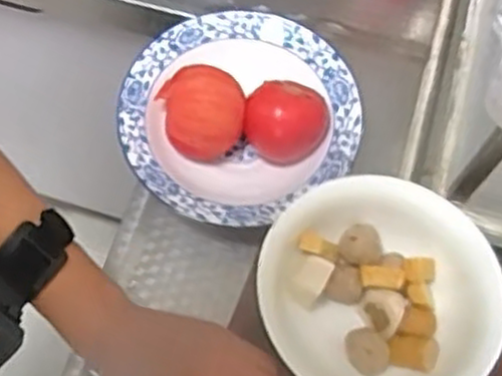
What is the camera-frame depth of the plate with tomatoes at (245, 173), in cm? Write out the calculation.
Edge pixels: (115, 119), (363, 119)
Physical size across the line of sight ≈ 18.9 cm
Apparent size = 363 − 115 = 248 px
Focal length ≈ 740 px
Depth = focal length × physical size / apparent size = 740 × 18.9 / 248 = 56.4 cm
